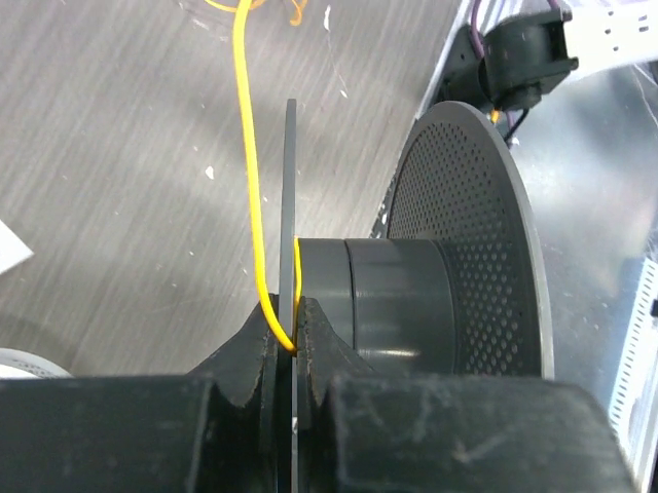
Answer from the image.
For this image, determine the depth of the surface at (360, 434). 0.031 m
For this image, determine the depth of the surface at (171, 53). 0.429 m
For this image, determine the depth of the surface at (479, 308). 0.143 m
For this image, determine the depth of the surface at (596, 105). 0.714 m
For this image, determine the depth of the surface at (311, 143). 0.492 m
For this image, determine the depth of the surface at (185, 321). 0.420 m
